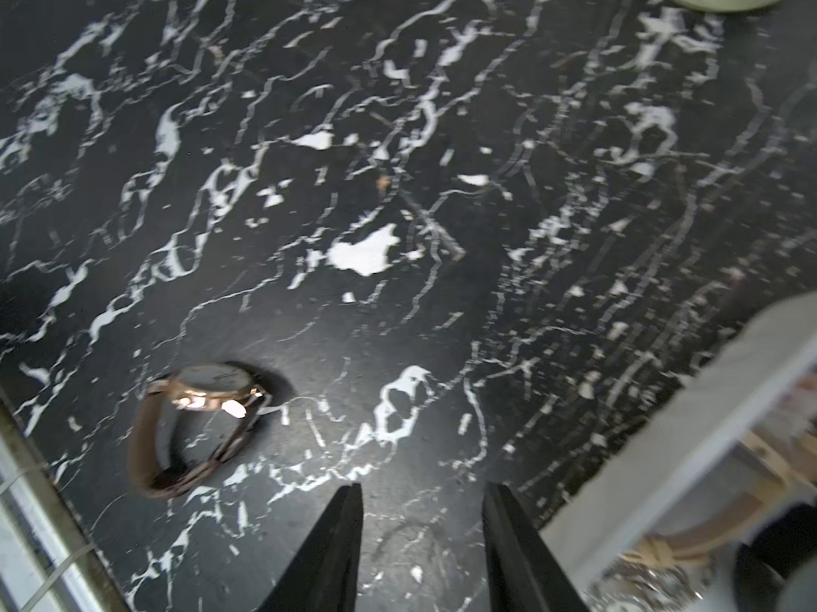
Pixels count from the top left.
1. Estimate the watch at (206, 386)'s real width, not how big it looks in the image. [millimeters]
54 mm
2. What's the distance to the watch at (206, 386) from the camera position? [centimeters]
17.5 cm, roughly.
